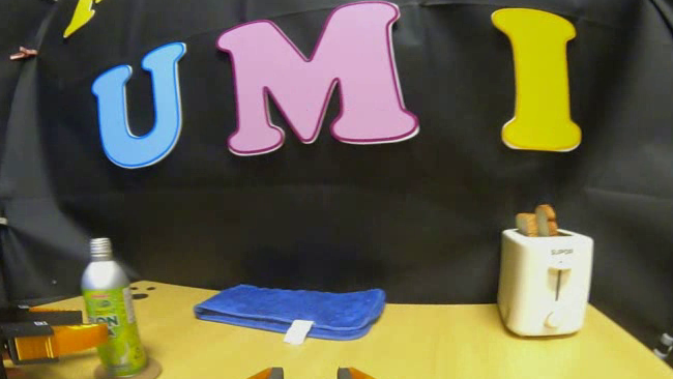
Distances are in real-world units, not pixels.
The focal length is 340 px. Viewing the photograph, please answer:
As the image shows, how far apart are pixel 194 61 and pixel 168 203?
16.26 inches

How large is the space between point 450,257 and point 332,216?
0.251 m

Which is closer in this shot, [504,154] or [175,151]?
[504,154]

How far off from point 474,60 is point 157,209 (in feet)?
2.724

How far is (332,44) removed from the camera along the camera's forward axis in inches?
23.90

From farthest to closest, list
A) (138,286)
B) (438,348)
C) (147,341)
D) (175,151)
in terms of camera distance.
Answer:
(138,286) > (175,151) > (147,341) > (438,348)

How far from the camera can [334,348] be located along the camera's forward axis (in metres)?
0.460

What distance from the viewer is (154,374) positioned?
13.22 inches

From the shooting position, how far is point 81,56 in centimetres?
83.1

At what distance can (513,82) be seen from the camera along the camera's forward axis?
507mm

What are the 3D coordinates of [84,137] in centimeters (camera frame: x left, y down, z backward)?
(79.1, -22.0, -83.2)

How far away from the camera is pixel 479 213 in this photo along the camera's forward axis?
22.69 inches

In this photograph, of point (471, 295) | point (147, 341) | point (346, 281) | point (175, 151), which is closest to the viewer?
point (147, 341)

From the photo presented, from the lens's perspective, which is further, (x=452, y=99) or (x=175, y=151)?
(x=175, y=151)

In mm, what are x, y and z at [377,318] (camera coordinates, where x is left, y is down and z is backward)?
(-81, 271, -581)

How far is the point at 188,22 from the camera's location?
703 mm

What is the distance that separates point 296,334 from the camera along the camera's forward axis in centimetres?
50.4

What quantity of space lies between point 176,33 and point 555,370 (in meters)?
1.074

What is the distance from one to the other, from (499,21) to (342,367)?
27.74 inches

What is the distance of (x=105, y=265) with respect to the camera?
333mm

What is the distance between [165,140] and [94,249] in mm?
485

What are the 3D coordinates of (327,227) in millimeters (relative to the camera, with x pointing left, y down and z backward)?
(17, 86, -671)
